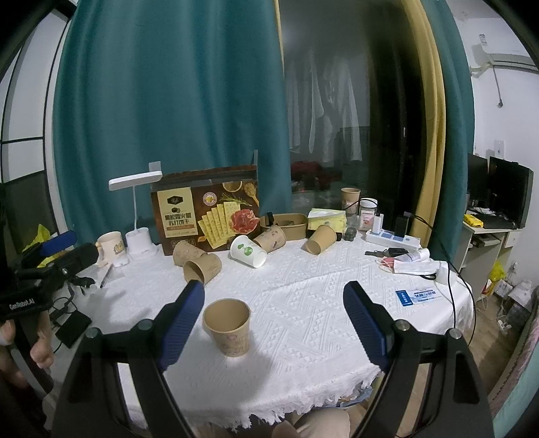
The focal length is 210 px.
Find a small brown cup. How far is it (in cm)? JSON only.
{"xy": [204, 267], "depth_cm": 45.6}
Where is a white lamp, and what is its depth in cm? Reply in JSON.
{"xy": [141, 248], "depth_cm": 60.9}
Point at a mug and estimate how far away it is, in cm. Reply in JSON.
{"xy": [111, 247], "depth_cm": 53.2}
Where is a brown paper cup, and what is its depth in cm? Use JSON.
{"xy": [227, 317], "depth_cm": 31.9}
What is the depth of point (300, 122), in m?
1.210
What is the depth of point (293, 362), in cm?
27.9
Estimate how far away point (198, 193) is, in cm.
56.9
